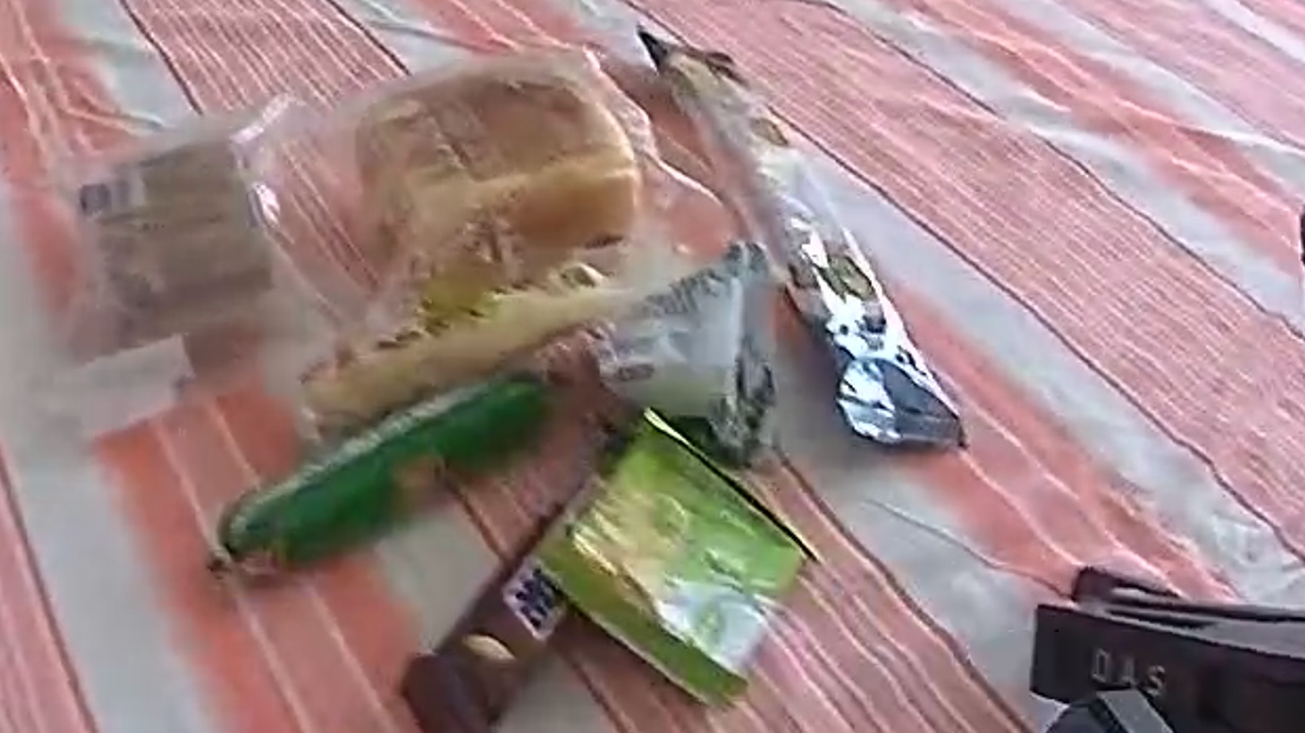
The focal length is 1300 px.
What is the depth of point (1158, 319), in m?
0.385
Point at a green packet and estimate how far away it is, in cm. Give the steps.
Pixel: (670, 557)
Opposite edges: (587, 491), (768, 624)
Apparent size = √((768 − 587)² + (624 − 491)²) = 225 px
Actual size ≈ 5.4 cm
Distance = focal length × actual size ÷ apparent size = 1300 × 5.4 ÷ 225 = 31.2 cm
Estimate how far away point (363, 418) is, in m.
0.333
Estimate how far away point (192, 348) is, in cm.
36.0
